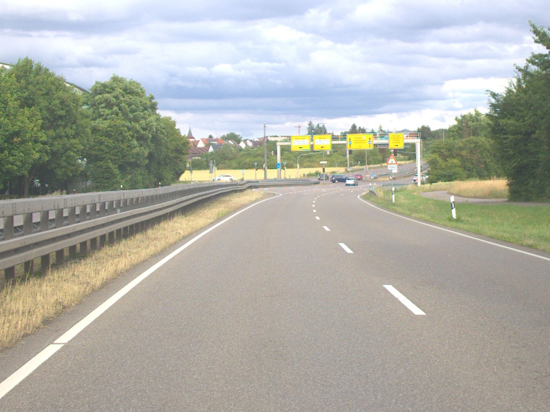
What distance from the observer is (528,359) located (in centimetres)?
1063

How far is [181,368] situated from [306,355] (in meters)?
1.31

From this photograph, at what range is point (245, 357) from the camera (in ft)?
35.0

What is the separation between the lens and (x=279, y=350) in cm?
1113

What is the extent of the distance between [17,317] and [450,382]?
5.01 metres

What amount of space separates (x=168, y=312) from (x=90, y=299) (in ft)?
4.73

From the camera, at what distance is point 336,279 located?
18934 mm

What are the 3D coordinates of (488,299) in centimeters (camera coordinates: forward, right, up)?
(1589, 270, -117)

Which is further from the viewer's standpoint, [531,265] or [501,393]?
[531,265]

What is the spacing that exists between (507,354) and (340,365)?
1.59m

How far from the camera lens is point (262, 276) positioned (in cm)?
1925

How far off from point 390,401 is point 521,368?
2.00 meters

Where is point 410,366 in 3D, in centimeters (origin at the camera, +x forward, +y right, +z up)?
(1018, 110, -130)

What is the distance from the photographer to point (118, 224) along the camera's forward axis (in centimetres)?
2362

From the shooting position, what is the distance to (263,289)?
674 inches

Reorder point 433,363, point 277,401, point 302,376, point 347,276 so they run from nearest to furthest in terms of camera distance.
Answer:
1. point 277,401
2. point 302,376
3. point 433,363
4. point 347,276

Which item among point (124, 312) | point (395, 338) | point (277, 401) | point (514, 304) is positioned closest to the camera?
point (277, 401)

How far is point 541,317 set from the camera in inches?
542

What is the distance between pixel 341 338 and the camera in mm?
11948

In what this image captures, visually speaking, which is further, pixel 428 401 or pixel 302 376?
pixel 302 376

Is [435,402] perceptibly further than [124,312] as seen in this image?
No

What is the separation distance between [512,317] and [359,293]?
10.4 feet

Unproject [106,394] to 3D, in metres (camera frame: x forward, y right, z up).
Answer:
(8.91, -1.19, -1.33)
